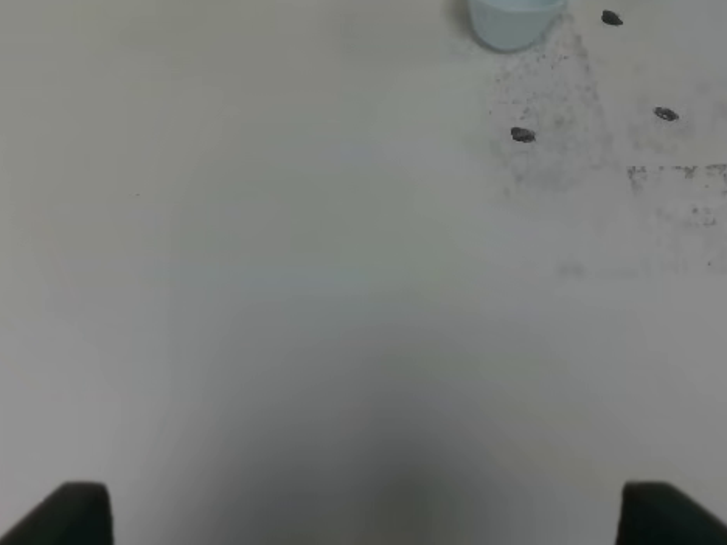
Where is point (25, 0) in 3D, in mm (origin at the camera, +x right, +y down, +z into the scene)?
(-173, -139, 485)

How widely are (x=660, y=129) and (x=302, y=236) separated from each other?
18.1 cm

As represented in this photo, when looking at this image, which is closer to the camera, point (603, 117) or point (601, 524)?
point (601, 524)

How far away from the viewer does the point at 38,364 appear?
0.366 metres

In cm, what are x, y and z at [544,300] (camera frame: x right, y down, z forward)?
(7.6, 1.2, 39.6)

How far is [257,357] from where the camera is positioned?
373 millimetres

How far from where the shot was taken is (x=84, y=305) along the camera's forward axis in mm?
383

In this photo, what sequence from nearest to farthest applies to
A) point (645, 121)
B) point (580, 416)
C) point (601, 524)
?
point (601, 524) → point (580, 416) → point (645, 121)

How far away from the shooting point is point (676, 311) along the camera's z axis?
396 millimetres

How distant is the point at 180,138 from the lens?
43.7 cm

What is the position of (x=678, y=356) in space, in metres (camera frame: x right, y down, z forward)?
(0.127, 0.034, 0.384)

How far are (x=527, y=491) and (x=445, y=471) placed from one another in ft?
0.101

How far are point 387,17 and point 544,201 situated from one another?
0.138m

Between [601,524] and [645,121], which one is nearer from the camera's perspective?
[601,524]

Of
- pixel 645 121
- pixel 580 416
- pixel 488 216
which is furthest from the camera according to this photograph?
pixel 645 121

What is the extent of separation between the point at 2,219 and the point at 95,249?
0.044m

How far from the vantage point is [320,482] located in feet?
1.134

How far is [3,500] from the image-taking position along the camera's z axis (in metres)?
0.334

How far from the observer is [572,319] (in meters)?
0.391

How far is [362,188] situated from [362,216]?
1.6 cm

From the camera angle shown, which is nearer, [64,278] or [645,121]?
[64,278]

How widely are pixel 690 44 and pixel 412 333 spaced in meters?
0.228

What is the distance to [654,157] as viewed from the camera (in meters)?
0.443
